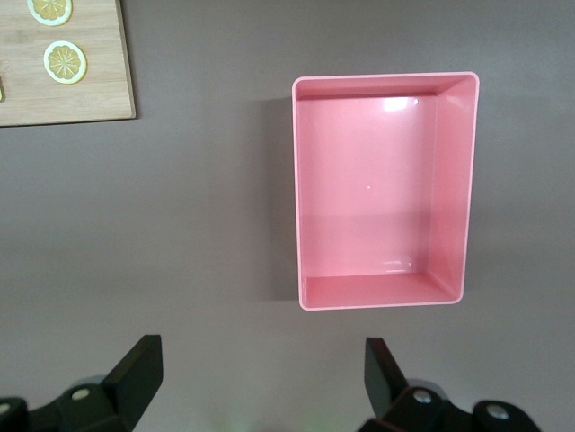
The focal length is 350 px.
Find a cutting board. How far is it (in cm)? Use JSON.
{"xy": [89, 80], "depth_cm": 51.5}
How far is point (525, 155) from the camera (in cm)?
56.4
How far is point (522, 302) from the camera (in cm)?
62.0
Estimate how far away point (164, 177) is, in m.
0.560
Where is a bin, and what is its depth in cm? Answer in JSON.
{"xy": [384, 297], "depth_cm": 52.7}
